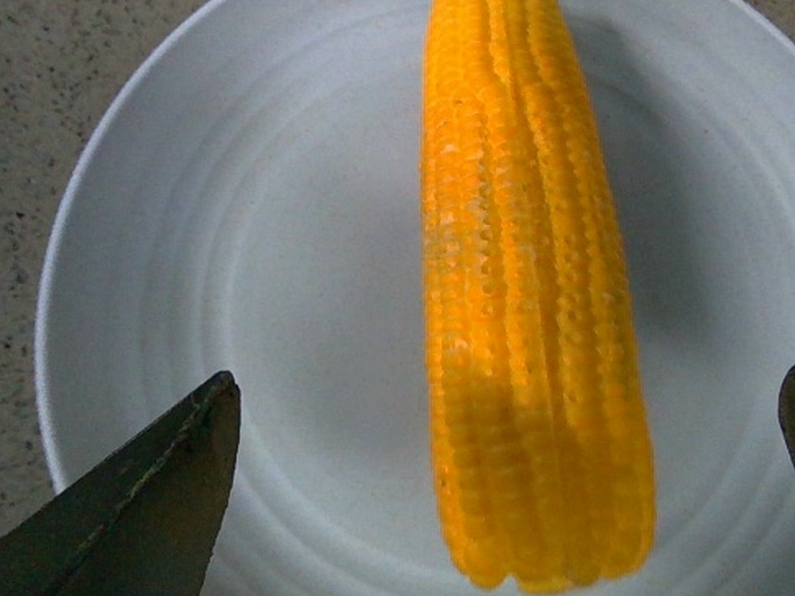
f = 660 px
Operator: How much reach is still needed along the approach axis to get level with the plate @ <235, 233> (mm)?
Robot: 85 mm
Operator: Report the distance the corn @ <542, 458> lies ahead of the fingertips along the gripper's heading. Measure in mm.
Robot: 15 mm
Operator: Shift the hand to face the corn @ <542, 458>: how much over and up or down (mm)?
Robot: 10 mm to the right; 33 mm down
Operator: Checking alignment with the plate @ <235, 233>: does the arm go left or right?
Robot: left
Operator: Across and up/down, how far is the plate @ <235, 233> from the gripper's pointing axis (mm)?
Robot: 70 mm to the left; 21 mm down
